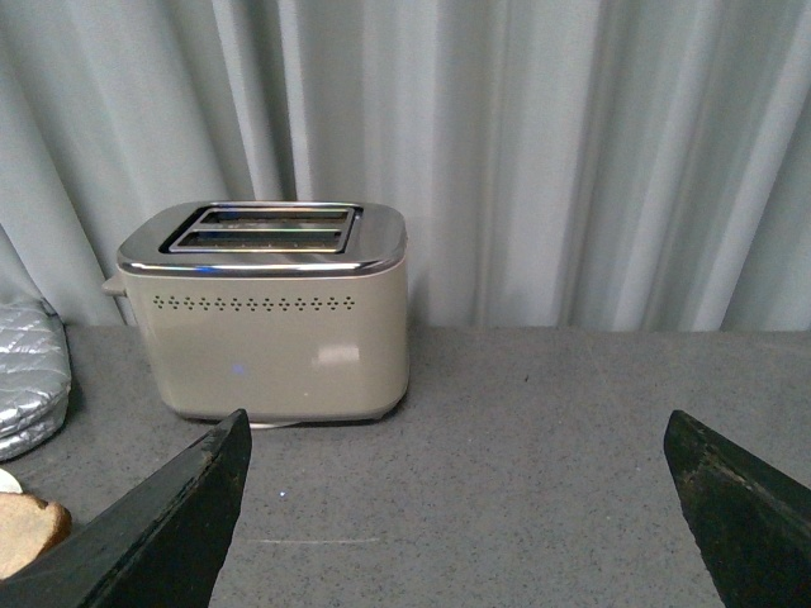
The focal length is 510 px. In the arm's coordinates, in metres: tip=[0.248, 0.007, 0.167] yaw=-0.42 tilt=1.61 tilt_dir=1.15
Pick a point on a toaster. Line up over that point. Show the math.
Toaster: pixel (269, 304)
Spot straight below the gripper: below the image
Error right in the image ≈ -0.125 m
Error up in the image ≈ 0.294 m
Image right, in the arm's axes = (cos(yaw), sin(yaw)) = (cos(-0.42), sin(-0.42)) = (0.913, -0.408)
Image up, in the arm's axes = (-sin(yaw), cos(yaw)) = (0.408, 0.913)
Move = error right × image right + error up × image up = -0.125 × (0.913, -0.408) + 0.294 × (0.408, 0.913) = (0.006, 0.319) m
New position = tip + move = (0.248, 0.007) + (0.006, 0.319) = (0.254, 0.326) m
Length of the move = √(0.006² + 0.319²) = 0.319 m
Lined up before the move (within 0.02 m)? 0.319 ≥ 0.02, so no
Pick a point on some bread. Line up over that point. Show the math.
Bread: pixel (34, 525)
Spot straight below the gripper: below the image
Error right in the image ≈ -0.294 m
Error up in the image ≈ 0.178 m
Image right, in the arm's axes = (cos(yaw), sin(yaw)) = (cos(-0.42), sin(-0.42)) = (0.913, -0.408)
Image up, in the arm's axes = (-sin(yaw), cos(yaw)) = (0.408, 0.913)
Move = error right × image right + error up × image up = -0.294 × (0.913, -0.408) + 0.178 × (0.408, 0.913) = (-0.196, 0.282) m
New position = tip + move = (0.248, 0.007) + (-0.196, 0.282) = (0.052, 0.289) m
Length of the move = √((-0.196)² + 0.282²) = 0.343 m
Lined up before the move (within 0.02 m)? 0.343 ≥ 0.02, so no
